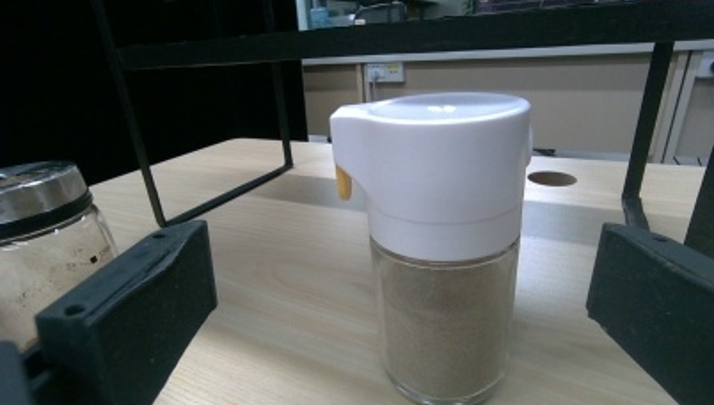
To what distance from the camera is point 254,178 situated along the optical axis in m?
0.492

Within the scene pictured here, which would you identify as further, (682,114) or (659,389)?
(682,114)

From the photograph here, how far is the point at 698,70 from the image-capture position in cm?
123.3

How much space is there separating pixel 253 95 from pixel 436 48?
1.341 m

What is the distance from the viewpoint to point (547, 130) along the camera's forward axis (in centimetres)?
153.3

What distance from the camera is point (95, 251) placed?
19.2cm

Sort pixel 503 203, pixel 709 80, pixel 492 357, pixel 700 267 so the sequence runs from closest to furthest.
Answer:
pixel 700 267, pixel 503 203, pixel 492 357, pixel 709 80

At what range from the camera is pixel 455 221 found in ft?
0.407

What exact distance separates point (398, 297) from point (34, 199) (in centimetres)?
16.3

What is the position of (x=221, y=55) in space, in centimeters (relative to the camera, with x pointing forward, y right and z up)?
(25.8, -9.0, 9.7)

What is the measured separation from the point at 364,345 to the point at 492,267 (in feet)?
0.338

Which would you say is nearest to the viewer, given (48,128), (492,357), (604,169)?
(492,357)

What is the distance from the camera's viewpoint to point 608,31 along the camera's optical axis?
0.158 meters

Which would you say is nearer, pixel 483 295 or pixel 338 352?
pixel 483 295

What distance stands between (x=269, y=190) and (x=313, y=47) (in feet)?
0.789

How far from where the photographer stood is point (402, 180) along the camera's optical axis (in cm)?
12.3

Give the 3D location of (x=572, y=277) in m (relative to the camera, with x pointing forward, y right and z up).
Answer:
(0.254, 0.145, -0.051)

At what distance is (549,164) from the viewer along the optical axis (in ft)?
1.543

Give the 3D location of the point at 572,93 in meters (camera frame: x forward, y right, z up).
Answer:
(1.444, 0.817, 0.413)

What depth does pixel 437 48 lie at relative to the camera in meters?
0.190

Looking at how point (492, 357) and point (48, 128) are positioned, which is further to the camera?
point (48, 128)

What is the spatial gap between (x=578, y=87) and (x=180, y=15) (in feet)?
4.742

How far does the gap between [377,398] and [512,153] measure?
5.05 inches
